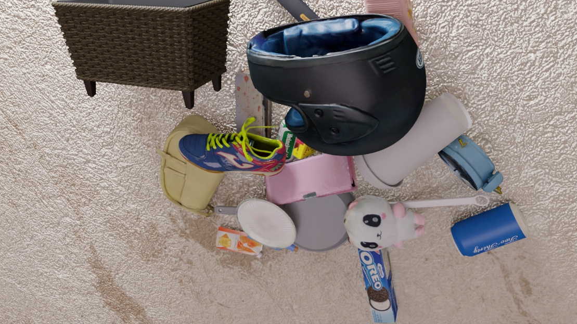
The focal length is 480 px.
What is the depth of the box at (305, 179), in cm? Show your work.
Opposite edges: (265, 187), (355, 170)
Physical span across the view ≈ 20.0 cm
Span in pixels = √((355 − 265)² + (187 − 170)²) = 92 px
Depth = focal length × physical span / span in pixels = 480 × 20.0 / 92 = 104.3 cm
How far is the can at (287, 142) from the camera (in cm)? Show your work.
Opposite edges: (279, 124), (293, 159)
Physical span across the view ≈ 8.5 cm
Span in pixels = √((293 − 279)² + (159 − 124)²) = 38 px
Depth = focal length × physical span / span in pixels = 480 × 8.5 / 38 = 107.4 cm
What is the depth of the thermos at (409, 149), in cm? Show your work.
Opposite edges: (365, 179), (463, 106)
Physical span across the view ≈ 24.7 cm
Span in pixels = √((463 − 365)² + (179 − 106)²) = 122 px
Depth = focal length × physical span / span in pixels = 480 × 24.7 / 122 = 97.2 cm
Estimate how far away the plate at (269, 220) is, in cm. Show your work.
Opposite edges: (237, 206), (295, 239)
Physical span across the view ≈ 15.8 cm
Span in pixels = √((295 − 237)² + (239 − 206)²) = 67 px
Depth = focal length × physical span / span in pixels = 480 × 15.8 / 67 = 113.2 cm
